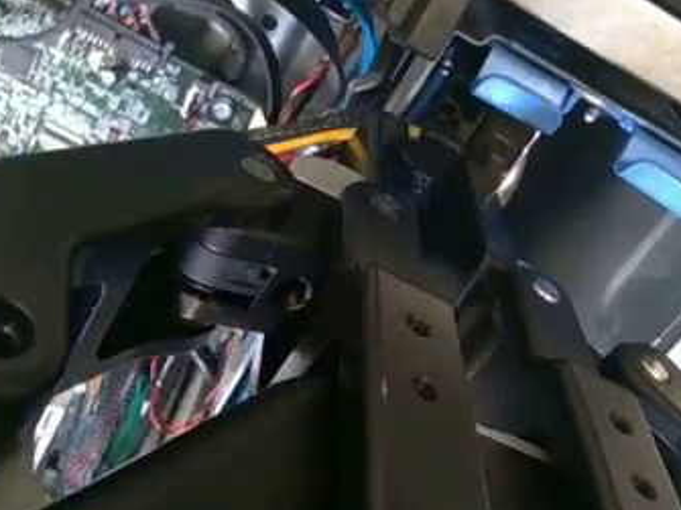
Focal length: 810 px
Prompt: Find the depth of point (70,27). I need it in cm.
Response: 28.0

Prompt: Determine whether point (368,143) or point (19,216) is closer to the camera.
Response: point (19,216)

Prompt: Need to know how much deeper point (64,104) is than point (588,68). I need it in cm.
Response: 15.8

